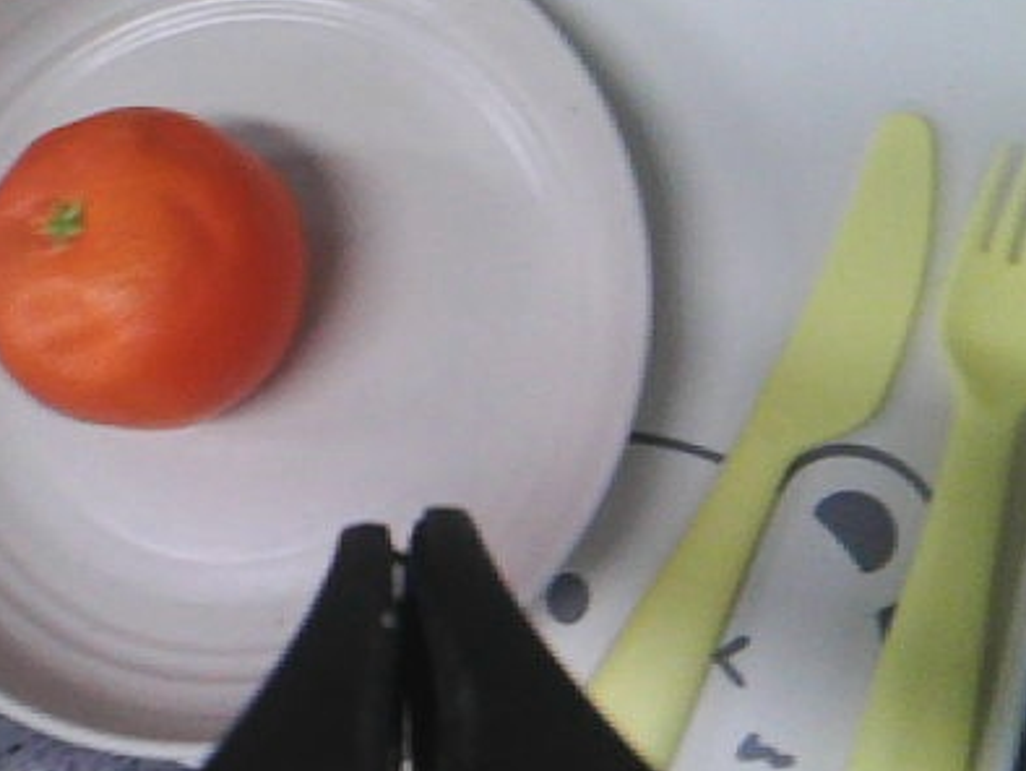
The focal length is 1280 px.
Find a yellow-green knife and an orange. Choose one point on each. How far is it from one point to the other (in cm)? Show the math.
Yellow-green knife: pixel (826, 386), depth ≈ 27.2 cm
Orange: pixel (141, 248), depth ≈ 25.0 cm
Gap across the image ≈ 14.4 cm
Depth gap = 27.2 - 25.0 = 2.2 cm
Total distance = sqrt(gap across the image^2 + depth gap^2) = sqrt(14.4^2 + 2.2^2) = 14.6 cm
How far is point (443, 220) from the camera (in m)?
0.303
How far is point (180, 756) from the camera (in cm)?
25.5
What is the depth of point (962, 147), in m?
0.282
